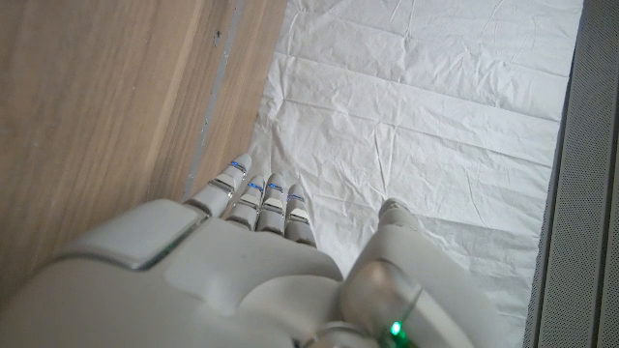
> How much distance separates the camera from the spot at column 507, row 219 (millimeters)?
587 millimeters.
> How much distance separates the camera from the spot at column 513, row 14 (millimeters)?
611 millimeters.
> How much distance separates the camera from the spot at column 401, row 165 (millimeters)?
555 millimeters.
